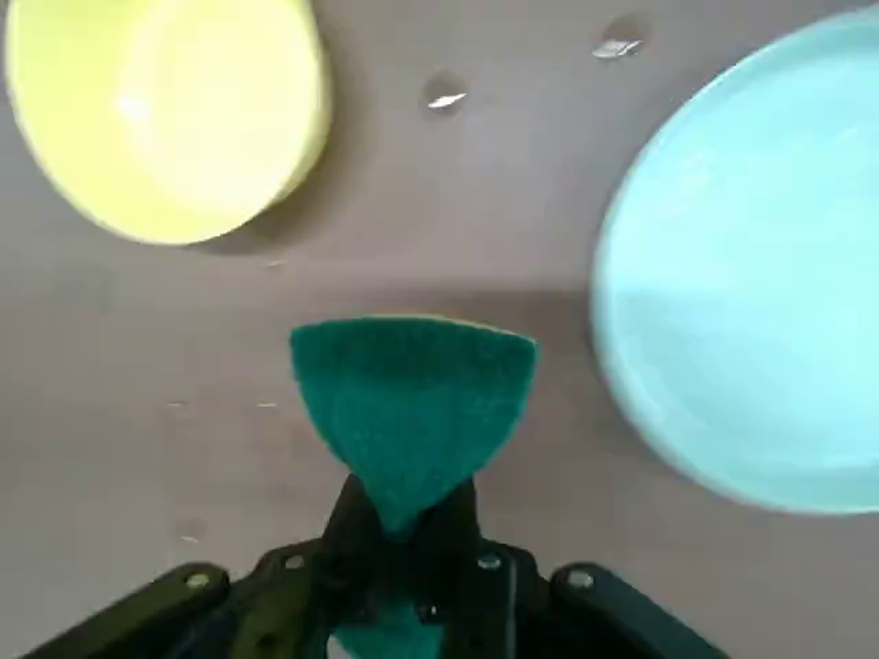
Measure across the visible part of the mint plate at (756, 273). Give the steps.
Physical size ~ 17.2 cm
Edges: (735, 65), (735, 499)
Size in pixels = 499 - 65 = 434 px
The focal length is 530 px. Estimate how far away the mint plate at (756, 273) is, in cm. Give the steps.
Distance = focal length * physical size / size in pixels = 530 * 17.2 / 434 = 21.0 cm
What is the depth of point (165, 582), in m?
0.09
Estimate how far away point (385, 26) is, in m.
0.22
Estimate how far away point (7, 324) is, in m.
0.27
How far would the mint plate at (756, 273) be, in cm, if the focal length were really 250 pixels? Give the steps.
Distance = focal length * physical size / size in pixels = 250 * 17.2 / 434 = 9.9 cm
